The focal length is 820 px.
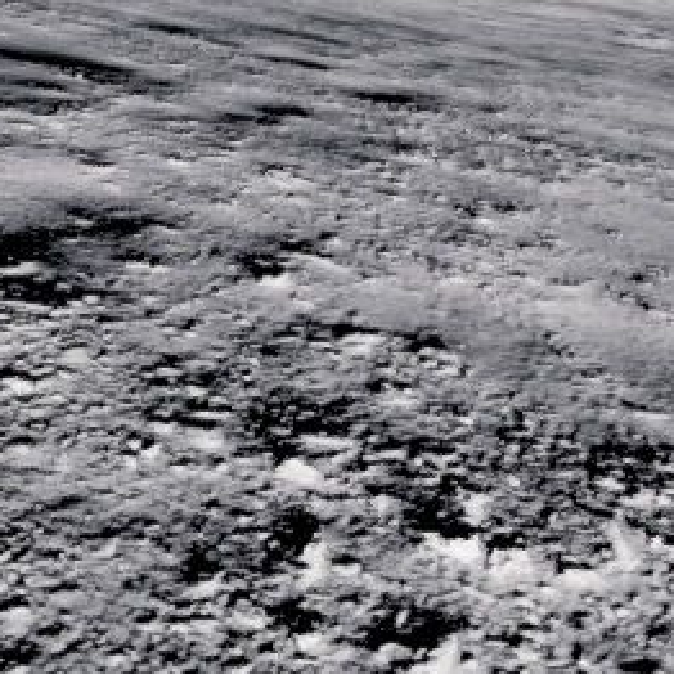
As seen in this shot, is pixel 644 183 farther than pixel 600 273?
Yes

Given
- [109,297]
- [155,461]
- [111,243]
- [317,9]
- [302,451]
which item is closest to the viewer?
[155,461]

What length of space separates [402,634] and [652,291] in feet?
6.91

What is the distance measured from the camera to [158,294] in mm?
2072

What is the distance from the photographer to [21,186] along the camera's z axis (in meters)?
2.51

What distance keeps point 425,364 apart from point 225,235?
2.67 feet

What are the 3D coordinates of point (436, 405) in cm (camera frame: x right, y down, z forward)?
(20, 14, 194)

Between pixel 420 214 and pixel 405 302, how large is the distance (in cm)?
91

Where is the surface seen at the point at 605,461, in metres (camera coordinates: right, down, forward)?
(0.55, 0.25, 1.92)

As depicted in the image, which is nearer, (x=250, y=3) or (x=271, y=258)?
(x=271, y=258)

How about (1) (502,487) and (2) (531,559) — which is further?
(1) (502,487)

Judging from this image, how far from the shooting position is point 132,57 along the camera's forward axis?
496cm

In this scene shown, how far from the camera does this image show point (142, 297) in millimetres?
2035

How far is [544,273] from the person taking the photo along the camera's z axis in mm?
2965

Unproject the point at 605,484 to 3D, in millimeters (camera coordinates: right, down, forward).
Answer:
(520, 283, 1830)

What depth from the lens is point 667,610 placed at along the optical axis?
60.0 inches

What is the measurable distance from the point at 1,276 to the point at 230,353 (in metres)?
0.61

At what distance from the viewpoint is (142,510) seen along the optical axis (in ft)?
4.44

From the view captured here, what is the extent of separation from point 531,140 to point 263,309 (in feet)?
12.0

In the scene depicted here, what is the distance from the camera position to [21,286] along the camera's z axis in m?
1.91

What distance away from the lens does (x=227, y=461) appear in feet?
5.03

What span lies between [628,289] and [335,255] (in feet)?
3.48

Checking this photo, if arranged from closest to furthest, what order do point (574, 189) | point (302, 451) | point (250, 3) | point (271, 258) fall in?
point (302, 451)
point (271, 258)
point (574, 189)
point (250, 3)
